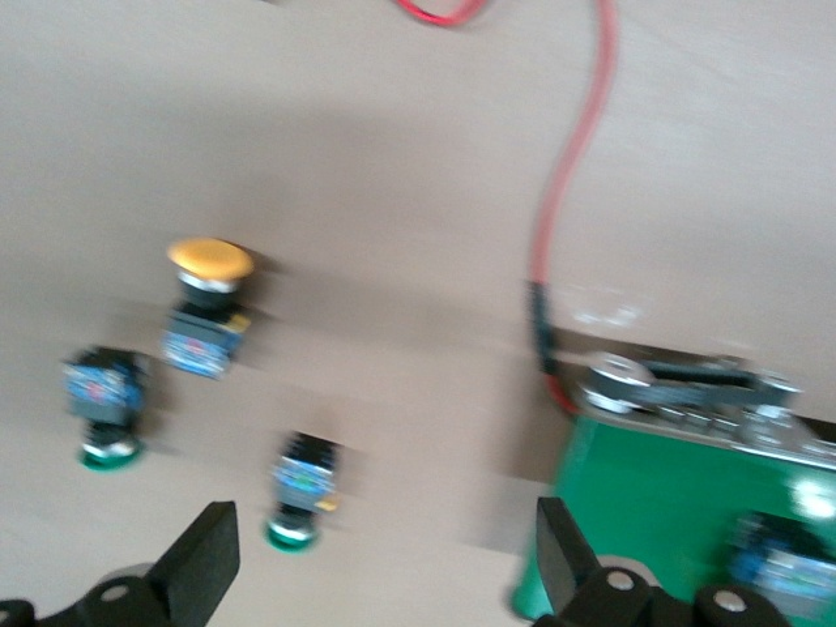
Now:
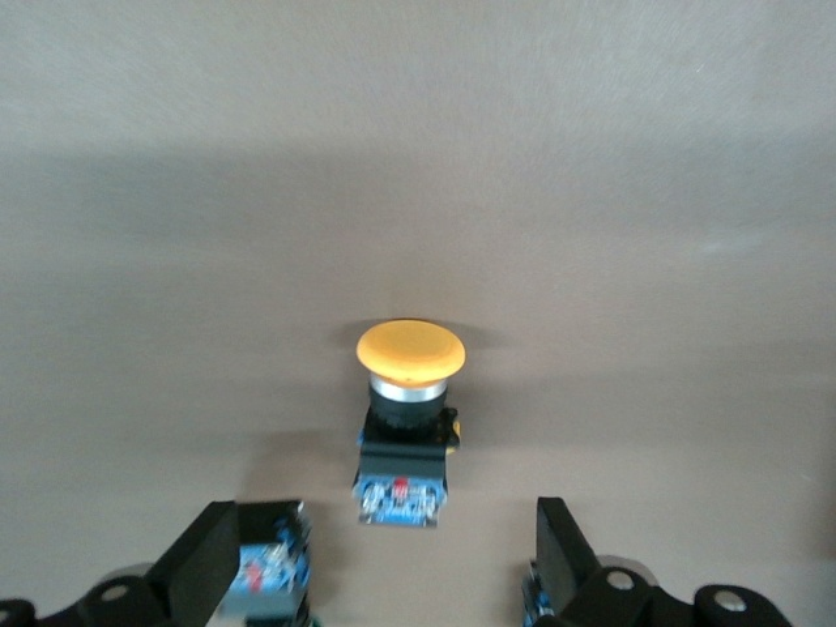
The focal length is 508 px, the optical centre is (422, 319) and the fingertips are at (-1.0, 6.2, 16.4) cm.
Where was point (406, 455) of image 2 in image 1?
[199, 325]
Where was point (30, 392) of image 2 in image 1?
out of view
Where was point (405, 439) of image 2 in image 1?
[199, 314]
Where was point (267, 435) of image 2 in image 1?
[120, 303]
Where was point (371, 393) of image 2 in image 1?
[179, 280]
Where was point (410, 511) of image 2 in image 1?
[204, 366]
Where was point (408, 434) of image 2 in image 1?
[202, 311]
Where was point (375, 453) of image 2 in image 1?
[178, 319]
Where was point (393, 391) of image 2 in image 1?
[191, 279]
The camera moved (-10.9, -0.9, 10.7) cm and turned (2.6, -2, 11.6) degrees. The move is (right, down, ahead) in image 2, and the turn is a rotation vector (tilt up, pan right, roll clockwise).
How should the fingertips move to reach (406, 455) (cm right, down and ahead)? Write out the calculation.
In image 1: (199, 325)
Lens distortion: small
Without the rotation = (199, 325) rotated by (-2.6, 2, -11.6) degrees = (227, 390)
Parallax in x = 227 - 406 = -179 px
Pixels from centre = 227 - 422 = -195 px
Depth = (focal length · move right - pixels from centre · move ahead) / parallax = (508 · (-10.9) - (-195) · 10.7) / (-179) = (-5537.2 - (-2086.5)) / (-179) = -3450.7 / (-179) = 19.3 cm
Right of the camera = (x - centre x) · depth / focal length = (406 - 422) · 19.3 / 508 = -0.6 cm
Down from the camera = (y - centre y) · depth / focal length = (455 - 319) · 19.3 / 508 = 5.2 cm
Offset = (right, down, depth) - fingertips = (-0.6, 5.2, 19.3) - (-1.0, 6.2, 16.4) = (0.4, -1.0, 2.9) cm
Between the fingers? no
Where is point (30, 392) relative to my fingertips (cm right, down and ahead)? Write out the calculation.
In image 1: out of view, so can't triangulate
Depth by eye ≈ 20.7 cm
Right of the camera ≈ -16.2 cm
Down from the camera ≈ 3.0 cm
Offset = (right, down, depth) - fingertips = (-16.2, 3.0, 20.7) - (-1.0, 6.2, 16.4) = (-15.2, -3.2, 4.3) cm
Between the fingers? no
